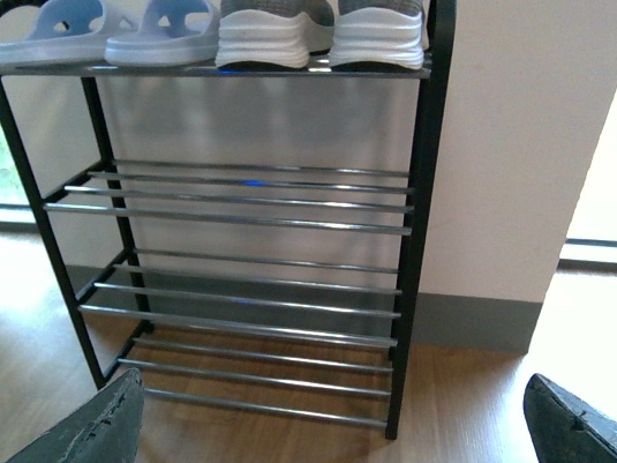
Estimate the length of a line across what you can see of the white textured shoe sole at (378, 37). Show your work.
Actual size ≈ 7.8 cm
Edge pixels: (335, 36), (421, 39)
Apparent size = √((421 - 335)² + (39 - 36)²) = 86 px
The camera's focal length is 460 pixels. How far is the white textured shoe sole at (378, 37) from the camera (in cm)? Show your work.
Distance = focal length · actual size / apparent size = 460 · 7.8 / 86 = 41.7 cm
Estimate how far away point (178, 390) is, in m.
0.82
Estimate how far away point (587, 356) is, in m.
0.86
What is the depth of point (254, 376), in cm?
82.8
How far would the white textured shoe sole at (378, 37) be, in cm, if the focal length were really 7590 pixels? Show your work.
Distance = focal length · actual size / apparent size = 7590 · 7.8 / 86 = 688.4 cm
